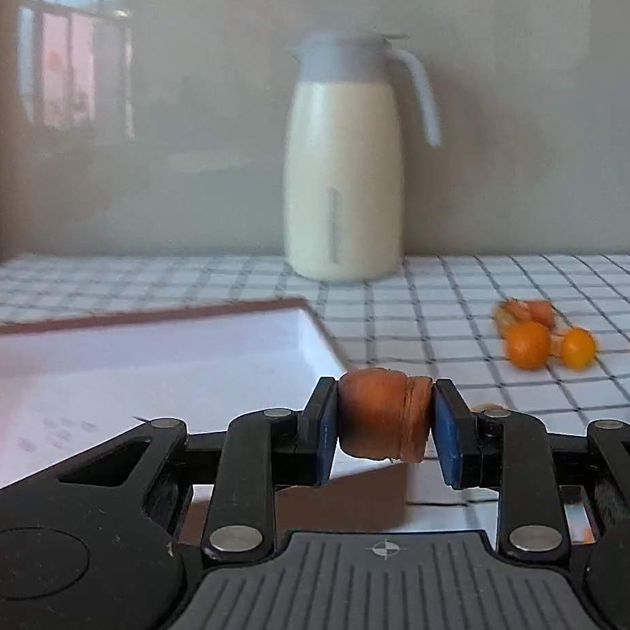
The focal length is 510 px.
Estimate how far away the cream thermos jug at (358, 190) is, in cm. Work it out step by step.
True size: about 27.0 cm
Edges: (352, 280), (371, 34)
Size in pixels = sqrt((371 - 352)^2 + (280 - 34)^2) = 247 px
Distance from the camera = focal length * true size / size in pixels = 510 * 27.0 / 247 = 55.7 cm
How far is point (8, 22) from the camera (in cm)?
54.5
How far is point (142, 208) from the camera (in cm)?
64.5
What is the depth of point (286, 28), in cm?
59.0
